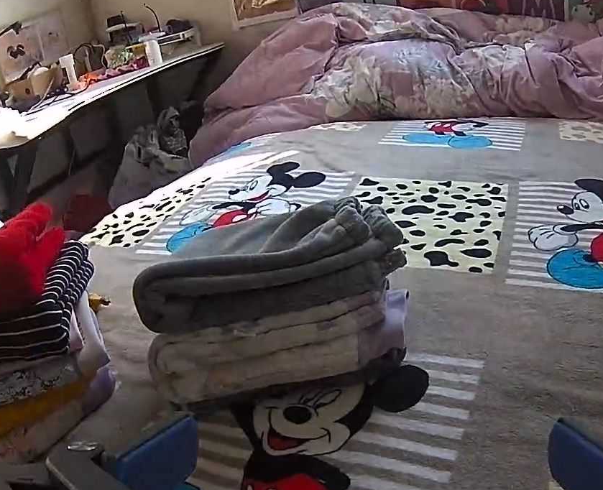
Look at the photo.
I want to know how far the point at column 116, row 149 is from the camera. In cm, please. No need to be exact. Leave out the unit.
221
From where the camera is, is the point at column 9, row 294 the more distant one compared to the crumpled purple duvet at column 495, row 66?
no
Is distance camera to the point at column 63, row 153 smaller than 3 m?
yes
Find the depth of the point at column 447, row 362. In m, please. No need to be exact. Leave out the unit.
0.50
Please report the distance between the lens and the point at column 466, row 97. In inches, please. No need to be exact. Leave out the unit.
48
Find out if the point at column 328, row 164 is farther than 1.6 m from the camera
no
